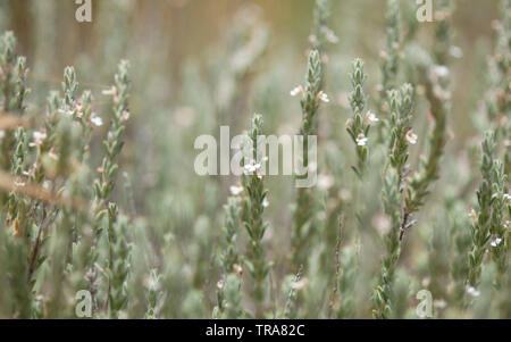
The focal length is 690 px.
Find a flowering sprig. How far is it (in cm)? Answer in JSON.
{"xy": [109, 169], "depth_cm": 35.0}
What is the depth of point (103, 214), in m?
0.341
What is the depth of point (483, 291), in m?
0.353
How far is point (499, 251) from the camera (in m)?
0.342
